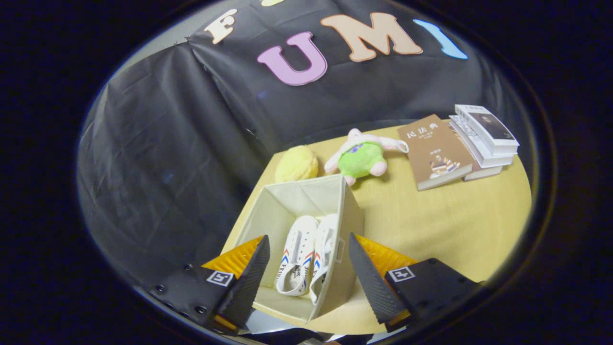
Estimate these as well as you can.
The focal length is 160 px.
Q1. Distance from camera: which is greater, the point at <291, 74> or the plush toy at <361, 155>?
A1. The point at <291, 74>.

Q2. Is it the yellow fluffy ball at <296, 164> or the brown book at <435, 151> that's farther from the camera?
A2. The yellow fluffy ball.

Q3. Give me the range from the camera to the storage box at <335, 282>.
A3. 161 mm.

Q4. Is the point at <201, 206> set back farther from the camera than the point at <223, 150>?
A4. No.

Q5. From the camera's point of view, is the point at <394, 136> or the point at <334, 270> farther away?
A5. The point at <394, 136>.

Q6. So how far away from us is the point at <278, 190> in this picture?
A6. 355 mm.

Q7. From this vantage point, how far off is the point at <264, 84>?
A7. 660 mm.

